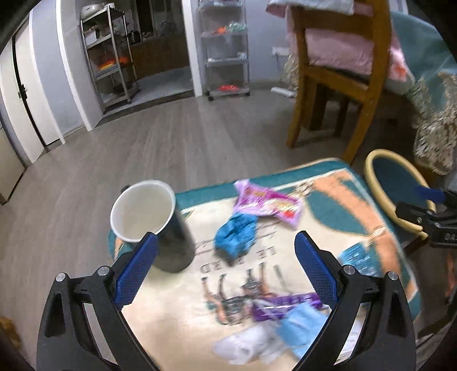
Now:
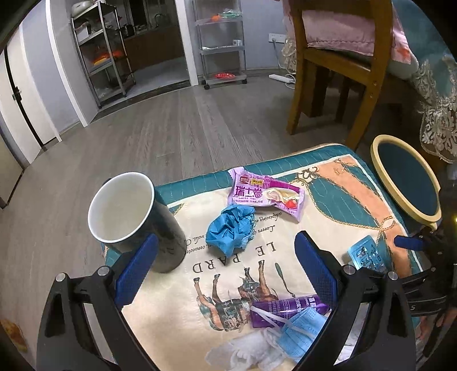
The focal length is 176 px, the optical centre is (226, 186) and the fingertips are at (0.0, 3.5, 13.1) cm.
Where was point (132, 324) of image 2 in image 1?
[138, 321]
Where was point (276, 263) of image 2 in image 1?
[276, 265]
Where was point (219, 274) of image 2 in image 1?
[225, 274]
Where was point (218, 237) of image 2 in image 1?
[225, 241]
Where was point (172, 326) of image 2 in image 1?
[180, 321]
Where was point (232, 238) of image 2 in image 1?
[238, 242]
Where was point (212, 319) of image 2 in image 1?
[218, 314]
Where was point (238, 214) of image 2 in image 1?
[242, 221]
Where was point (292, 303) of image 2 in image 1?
[290, 300]
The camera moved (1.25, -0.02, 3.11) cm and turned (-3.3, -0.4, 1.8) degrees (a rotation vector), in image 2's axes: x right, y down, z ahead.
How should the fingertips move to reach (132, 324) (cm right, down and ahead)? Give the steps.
Match in image 1: (138, 321)
Lens distortion: too large to triangulate
Depth by eye ≈ 15.4 cm
Right of the camera ≈ -12.5 cm
Down from the camera ≈ 18.3 cm
From the fingertips = (right, down, depth) − fingertips = (-12.5, 18.3, 15.4) − (0.0, 3.5, 13.1) = (-12.5, 14.8, 2.3) cm
Between the fingers? no
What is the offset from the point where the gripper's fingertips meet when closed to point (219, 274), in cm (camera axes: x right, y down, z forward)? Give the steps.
Match in image 1: (225, 274)
Lens distortion: small
Corrected for the turn = (225, 274) rotated by (3.3, 0.4, -1.8) degrees = (229, 262)
Parallax in y = 262 − 274 = -12 px
Pixels from centre = 262 − 186 = 76 px
Depth = (focal length × move down − pixels from centre × move ahead) ÷ parallax = (176 × (-0.02) − 76 × 3.11) ÷ (-12) = (-3.52 − 236.36) ÷ (-12) = -239.88 ÷ (-12) = 20.0 cm
Right of the camera ≈ -0.9 cm
Down from the camera ≈ 10.9 cm
From the fingertips = (right, down, depth) − fingertips = (-0.9, 10.9, 20.0) − (0.0, 3.5, 13.1) = (-0.9, 7.4, 6.9) cm
Between the fingers? no
